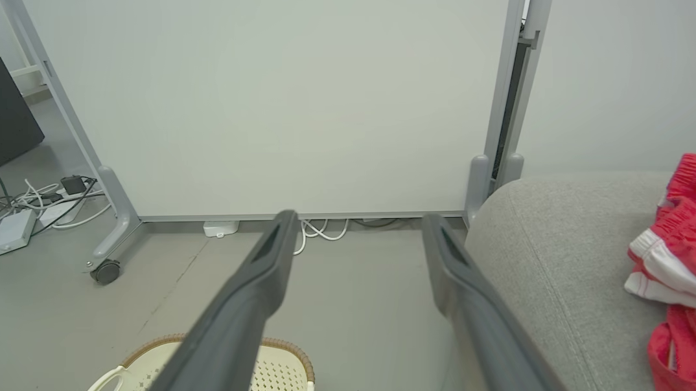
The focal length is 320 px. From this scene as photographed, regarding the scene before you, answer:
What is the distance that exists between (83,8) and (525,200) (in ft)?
2.90

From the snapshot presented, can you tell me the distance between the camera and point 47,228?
106.0 cm

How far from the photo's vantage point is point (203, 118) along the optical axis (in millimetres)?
747

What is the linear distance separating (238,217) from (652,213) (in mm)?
867

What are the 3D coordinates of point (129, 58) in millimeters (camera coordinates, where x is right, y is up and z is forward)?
(-463, 291, 684)

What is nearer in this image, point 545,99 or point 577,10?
point 577,10

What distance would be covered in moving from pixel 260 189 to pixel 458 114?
523 millimetres

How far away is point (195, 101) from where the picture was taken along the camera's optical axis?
724 millimetres

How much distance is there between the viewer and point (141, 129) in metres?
0.78

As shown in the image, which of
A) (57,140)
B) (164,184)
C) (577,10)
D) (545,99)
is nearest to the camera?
(577,10)

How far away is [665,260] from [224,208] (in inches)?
35.03

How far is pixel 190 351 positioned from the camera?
62 mm

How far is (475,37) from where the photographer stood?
0.60 meters

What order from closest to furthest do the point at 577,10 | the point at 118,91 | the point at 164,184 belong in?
the point at 577,10
the point at 118,91
the point at 164,184

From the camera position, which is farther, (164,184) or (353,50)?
(164,184)

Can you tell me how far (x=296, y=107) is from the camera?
713 mm

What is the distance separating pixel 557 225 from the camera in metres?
0.34

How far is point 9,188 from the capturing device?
54.89 inches

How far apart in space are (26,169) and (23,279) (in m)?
1.04

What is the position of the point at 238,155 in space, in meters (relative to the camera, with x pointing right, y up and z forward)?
(-0.268, 0.098, 0.794)

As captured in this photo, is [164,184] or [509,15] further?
[164,184]

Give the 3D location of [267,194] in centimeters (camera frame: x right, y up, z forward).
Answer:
(-21.4, 0.2, 85.2)

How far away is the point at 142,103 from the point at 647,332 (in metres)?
0.93
